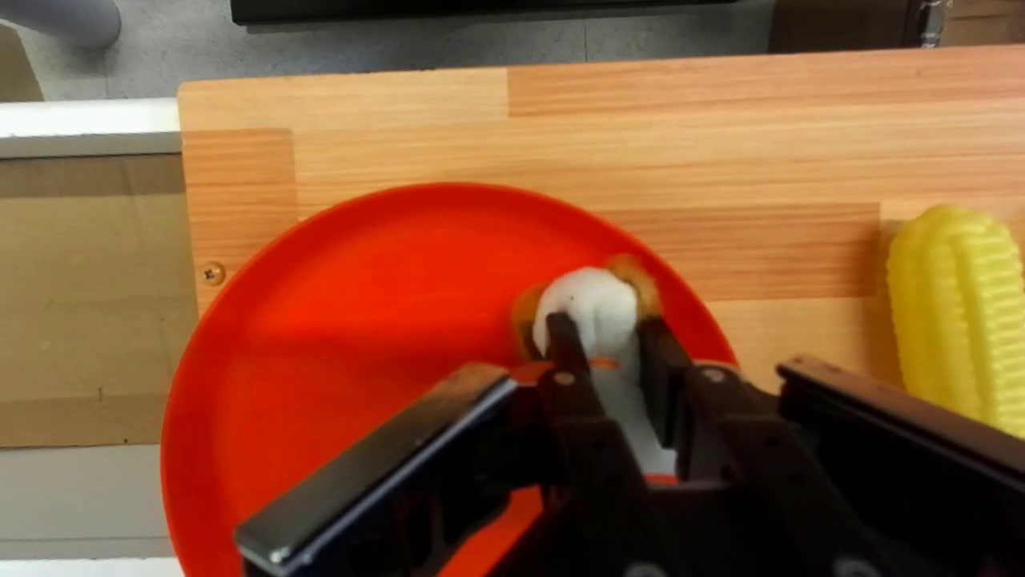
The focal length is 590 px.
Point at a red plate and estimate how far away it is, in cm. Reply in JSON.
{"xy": [368, 303], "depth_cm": 19.6}
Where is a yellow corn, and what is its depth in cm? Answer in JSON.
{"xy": [955, 283], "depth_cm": 16.0}
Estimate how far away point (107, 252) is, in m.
0.30
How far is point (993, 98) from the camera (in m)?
0.19
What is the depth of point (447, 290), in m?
0.20
